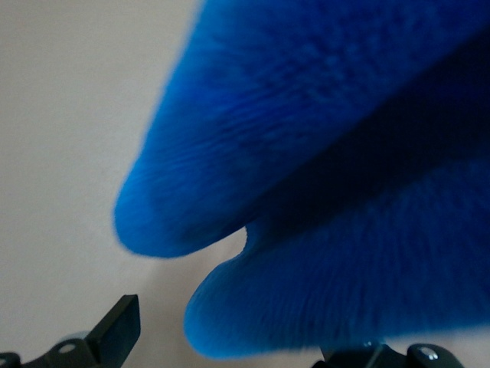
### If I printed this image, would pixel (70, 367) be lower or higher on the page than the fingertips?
lower

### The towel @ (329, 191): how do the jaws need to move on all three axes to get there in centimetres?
right by 3.9, up by 6.6 and back by 5.5

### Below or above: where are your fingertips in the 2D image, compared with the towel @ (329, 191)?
below

